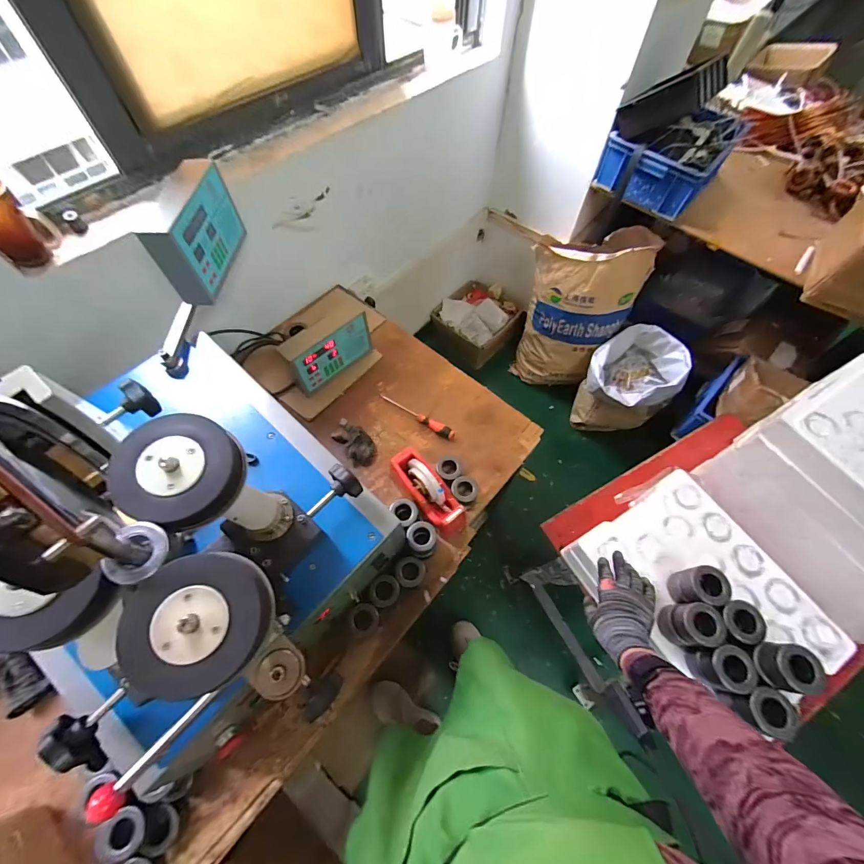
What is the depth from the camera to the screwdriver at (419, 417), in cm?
97.2
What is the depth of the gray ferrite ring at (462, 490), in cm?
86.5
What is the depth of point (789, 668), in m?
0.523
